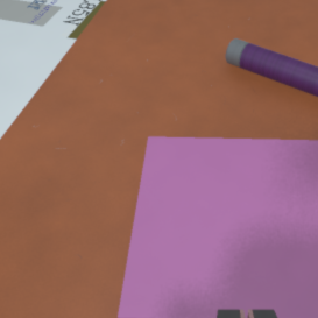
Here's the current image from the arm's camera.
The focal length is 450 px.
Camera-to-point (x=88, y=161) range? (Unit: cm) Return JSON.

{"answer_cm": 25.1}

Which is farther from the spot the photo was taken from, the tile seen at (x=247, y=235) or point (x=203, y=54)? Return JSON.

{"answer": "point (x=203, y=54)"}

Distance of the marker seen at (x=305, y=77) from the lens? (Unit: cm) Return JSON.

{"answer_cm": 26.7}

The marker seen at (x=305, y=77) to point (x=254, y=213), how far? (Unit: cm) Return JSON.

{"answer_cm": 10.2}

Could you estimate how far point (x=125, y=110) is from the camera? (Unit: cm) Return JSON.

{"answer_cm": 27.8}

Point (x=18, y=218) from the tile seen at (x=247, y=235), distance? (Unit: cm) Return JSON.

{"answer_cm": 11.1}

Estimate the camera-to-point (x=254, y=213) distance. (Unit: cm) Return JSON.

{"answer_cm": 21.2}

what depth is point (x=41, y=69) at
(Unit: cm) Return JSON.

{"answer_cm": 31.4}

